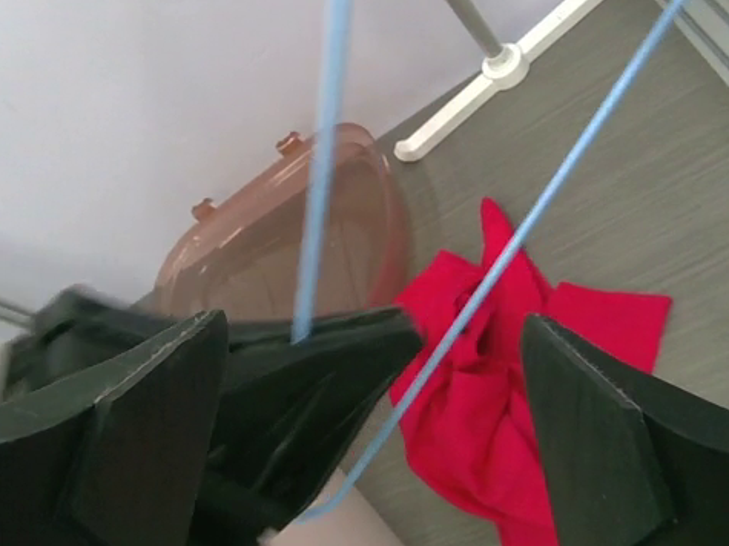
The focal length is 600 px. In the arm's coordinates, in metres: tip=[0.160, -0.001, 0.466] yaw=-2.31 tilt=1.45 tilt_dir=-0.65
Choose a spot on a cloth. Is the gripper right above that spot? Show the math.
Cloth: pixel (468, 437)
Going straight down, the gripper lands at: (721, 527)
Offset right in the picture: about -0.173 m
Offset up in the picture: about 0.079 m
Picture right, in the arm's axes = (cos(yaw), sin(yaw)) = (cos(-2.31), sin(-2.31)) = (-0.674, -0.739)
Picture up, in the arm's axes = (-sin(yaw), cos(yaw)) = (0.739, -0.674)
Move = offset right * picture right + offset up * picture up = -0.173 * (-0.674, -0.739) + 0.079 * (0.739, -0.674) = (0.175, 0.075) m
New position = tip + move = (0.160, -0.001) + (0.175, 0.075) = (0.335, 0.074) m
Length of the move = sqrt(0.175^2 + 0.075^2) = 0.190 m
Lined up (within 0.02 m)? 0.190 >= 0.02, so no
